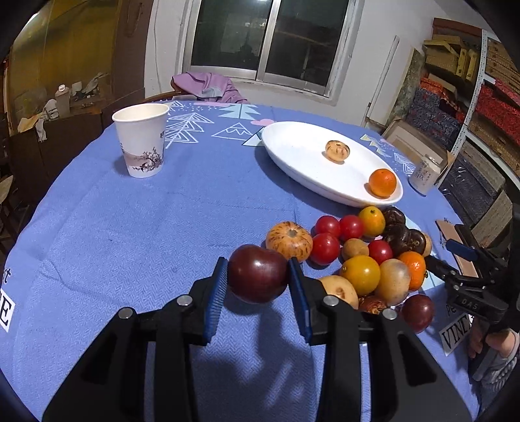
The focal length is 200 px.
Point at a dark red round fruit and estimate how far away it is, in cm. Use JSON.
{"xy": [256, 274], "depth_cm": 10.4}
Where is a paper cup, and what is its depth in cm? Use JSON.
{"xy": [141, 139], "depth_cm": 18.6}
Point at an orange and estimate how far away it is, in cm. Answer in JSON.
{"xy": [382, 183], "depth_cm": 25.4}
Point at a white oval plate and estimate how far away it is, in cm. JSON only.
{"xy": [292, 152], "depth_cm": 32.5}
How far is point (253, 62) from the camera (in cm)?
110.9
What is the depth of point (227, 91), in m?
0.892
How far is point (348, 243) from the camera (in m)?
0.180
